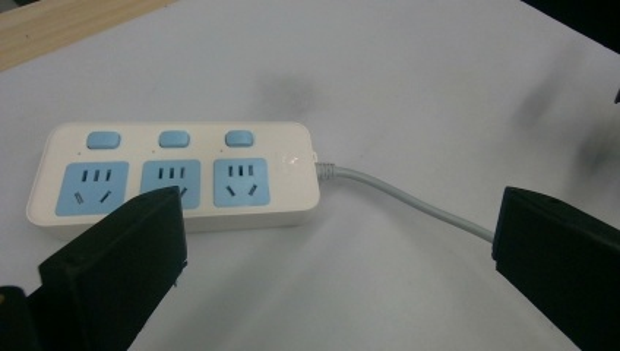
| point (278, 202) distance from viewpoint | 202 millimeters |
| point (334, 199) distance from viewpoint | 242 millimeters |
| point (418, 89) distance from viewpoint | 316 millimeters |
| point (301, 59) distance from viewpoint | 308 millimeters |
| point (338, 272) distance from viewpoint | 216 millimeters |
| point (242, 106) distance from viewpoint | 269 millimeters |
